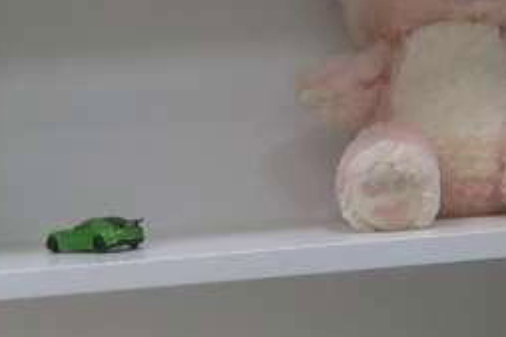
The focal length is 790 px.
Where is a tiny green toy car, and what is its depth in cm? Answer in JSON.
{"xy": [102, 234], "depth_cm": 55.6}
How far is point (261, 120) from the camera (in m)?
0.723
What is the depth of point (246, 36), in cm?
71.4
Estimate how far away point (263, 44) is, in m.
0.715
